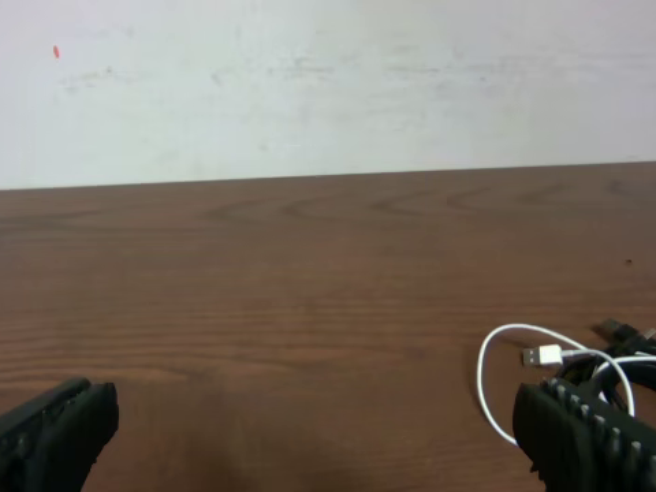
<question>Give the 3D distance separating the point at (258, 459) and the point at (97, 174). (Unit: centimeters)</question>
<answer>About 46.5 centimeters</answer>
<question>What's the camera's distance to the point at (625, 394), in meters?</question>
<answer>About 0.300 meters</answer>
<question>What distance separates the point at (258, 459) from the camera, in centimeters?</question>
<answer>About 26.0 centimeters</answer>
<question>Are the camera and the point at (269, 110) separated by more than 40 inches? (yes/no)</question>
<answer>No</answer>
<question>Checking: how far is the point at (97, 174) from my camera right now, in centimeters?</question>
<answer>About 57.5 centimeters</answer>
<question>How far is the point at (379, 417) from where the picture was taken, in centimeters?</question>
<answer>About 28.8 centimeters</answer>
